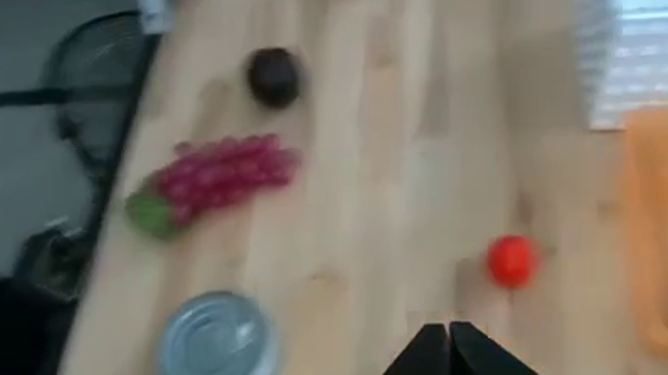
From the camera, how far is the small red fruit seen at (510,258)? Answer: approximately 0.403 meters
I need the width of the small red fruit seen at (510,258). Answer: approximately 0.035 meters
